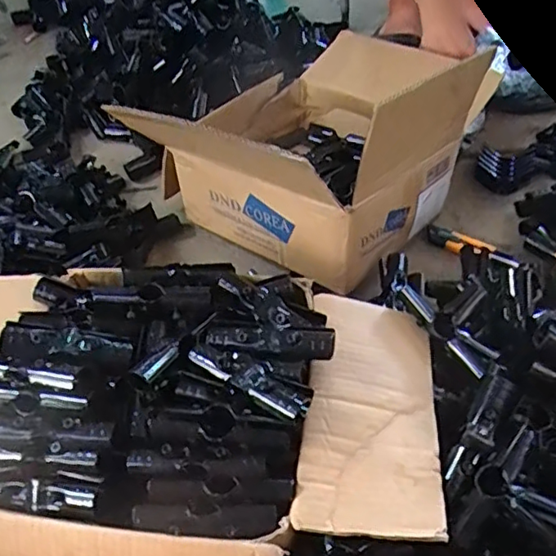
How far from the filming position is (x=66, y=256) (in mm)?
841

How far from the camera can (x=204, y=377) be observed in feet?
1.94

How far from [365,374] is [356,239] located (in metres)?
0.19

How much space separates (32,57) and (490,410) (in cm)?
118.4

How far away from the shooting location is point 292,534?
0.53 metres

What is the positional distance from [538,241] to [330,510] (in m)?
0.54

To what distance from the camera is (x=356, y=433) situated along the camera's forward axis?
58.6 cm

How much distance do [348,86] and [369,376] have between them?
566 millimetres

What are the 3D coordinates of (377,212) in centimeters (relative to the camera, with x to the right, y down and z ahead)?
(12.6, -8.3, 75.3)

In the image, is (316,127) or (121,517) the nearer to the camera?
(121,517)

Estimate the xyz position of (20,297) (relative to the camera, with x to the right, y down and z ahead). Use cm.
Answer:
(-29.2, 2.2, 67.2)

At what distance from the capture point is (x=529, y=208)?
2.974 feet

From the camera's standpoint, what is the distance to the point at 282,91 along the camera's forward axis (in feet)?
3.27

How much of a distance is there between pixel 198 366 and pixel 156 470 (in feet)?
0.34

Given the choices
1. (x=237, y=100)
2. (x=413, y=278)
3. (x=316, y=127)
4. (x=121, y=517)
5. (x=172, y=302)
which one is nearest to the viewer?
(x=121, y=517)

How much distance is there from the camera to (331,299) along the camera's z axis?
687 mm

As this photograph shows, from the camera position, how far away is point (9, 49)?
52.78 inches

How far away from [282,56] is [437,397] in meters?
0.81

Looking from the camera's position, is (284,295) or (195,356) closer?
(195,356)

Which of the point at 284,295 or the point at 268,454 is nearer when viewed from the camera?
the point at 268,454

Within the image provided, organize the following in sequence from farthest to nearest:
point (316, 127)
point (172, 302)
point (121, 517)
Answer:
point (316, 127) > point (172, 302) > point (121, 517)

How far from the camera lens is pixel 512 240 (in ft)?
3.01

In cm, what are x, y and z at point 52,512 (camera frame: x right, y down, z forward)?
(-20.7, 21.6, 54.6)
